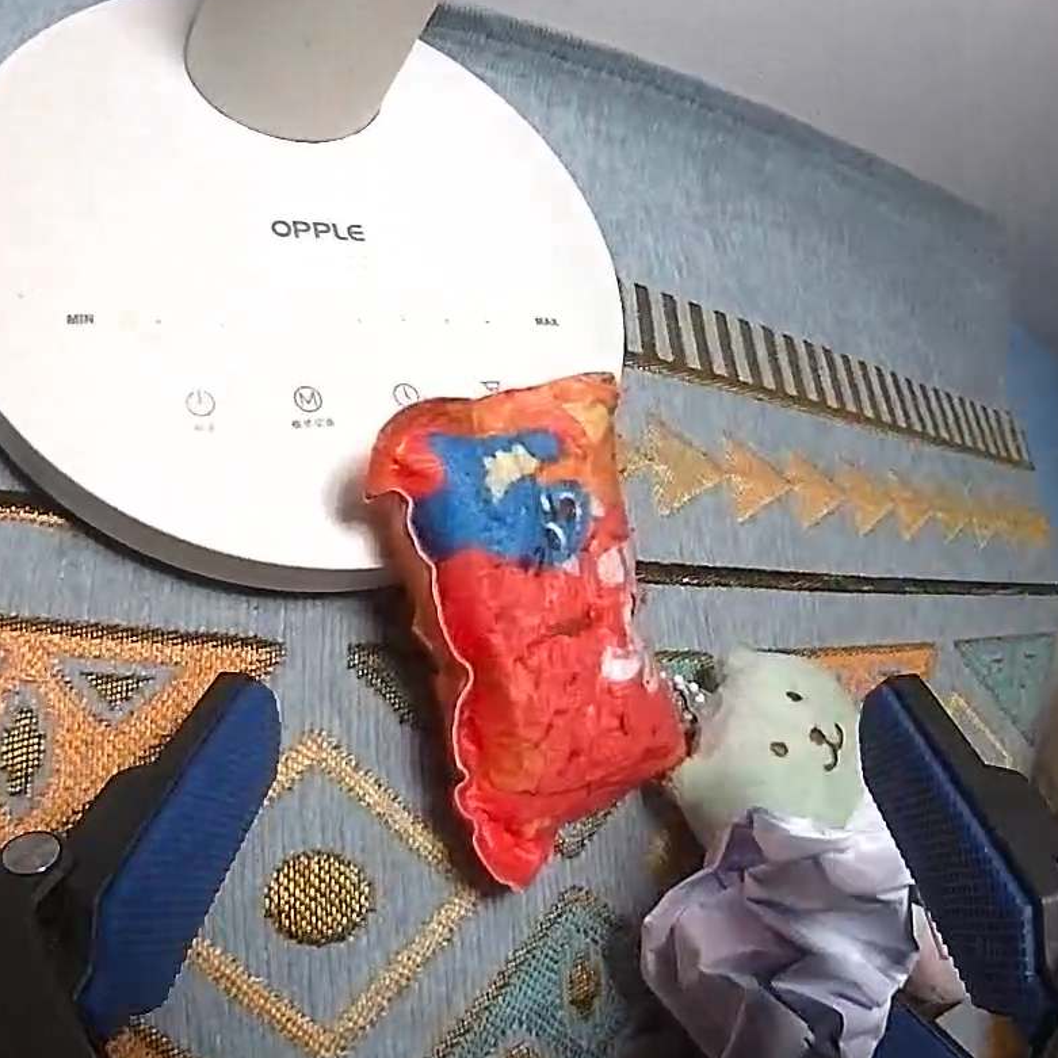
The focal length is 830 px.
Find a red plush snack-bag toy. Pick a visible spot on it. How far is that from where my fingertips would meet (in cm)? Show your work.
Where the fingertips would meet: pixel (562, 671), depth ≈ 13.1 cm
Red plush snack-bag toy: pixel (501, 501), depth ≈ 13.3 cm
Ahead = object depth − fingertip depth = 13.3 − 13.1 = 0.2 cm
Right of the fingertips ≈ -1.0 cm
Down from the fingertips ≈ -2.7 cm
Straight-line distance = √(ahead² + right² + down²) = √(0.2² + (-1.0)² + (-2.7)²) = 2.9 cm
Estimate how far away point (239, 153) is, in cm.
15.7
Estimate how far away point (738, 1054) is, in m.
0.109
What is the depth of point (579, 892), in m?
0.144
